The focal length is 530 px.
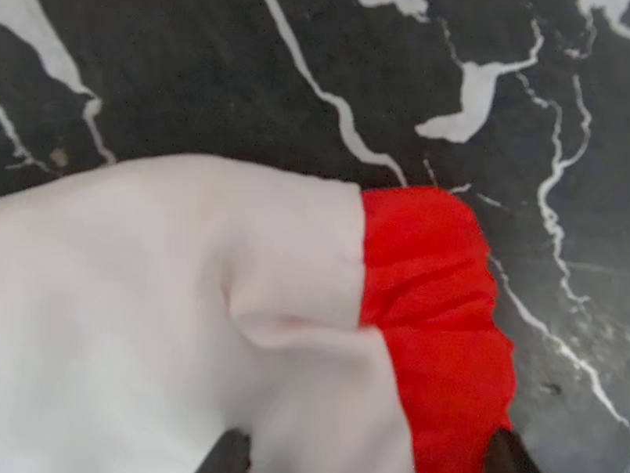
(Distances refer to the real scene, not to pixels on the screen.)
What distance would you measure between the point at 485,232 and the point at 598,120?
27 millimetres

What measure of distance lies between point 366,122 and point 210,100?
28 millimetres

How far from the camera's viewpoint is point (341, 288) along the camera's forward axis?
0.089 m

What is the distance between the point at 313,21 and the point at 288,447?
65 mm

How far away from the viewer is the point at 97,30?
0.093m

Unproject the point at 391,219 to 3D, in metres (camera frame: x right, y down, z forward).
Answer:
(0.013, -0.003, 0.087)

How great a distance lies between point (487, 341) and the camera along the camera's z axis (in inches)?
3.50

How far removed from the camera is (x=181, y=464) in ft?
0.323

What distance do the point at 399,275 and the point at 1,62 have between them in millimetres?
79

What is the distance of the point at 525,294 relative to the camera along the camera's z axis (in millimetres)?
95

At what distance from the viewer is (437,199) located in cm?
8.8

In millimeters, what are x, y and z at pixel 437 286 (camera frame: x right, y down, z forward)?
(21, 7, 88)

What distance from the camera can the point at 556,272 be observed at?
0.306 ft

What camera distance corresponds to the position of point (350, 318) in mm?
89

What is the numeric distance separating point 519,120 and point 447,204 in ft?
0.061

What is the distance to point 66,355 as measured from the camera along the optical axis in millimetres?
97

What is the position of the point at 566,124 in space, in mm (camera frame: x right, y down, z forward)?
(43, -18, 85)
